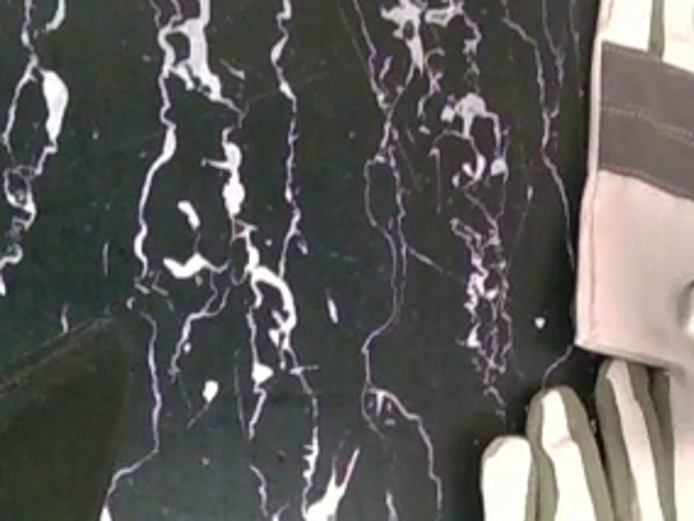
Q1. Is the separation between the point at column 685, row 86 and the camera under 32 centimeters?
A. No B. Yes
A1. A

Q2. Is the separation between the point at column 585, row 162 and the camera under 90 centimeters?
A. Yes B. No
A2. A

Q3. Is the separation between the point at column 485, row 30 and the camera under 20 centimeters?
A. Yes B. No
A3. B

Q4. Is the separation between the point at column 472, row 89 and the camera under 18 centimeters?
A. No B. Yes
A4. A

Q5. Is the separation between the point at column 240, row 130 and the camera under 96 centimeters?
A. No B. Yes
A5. B

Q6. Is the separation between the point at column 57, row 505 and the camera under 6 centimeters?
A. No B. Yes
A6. A

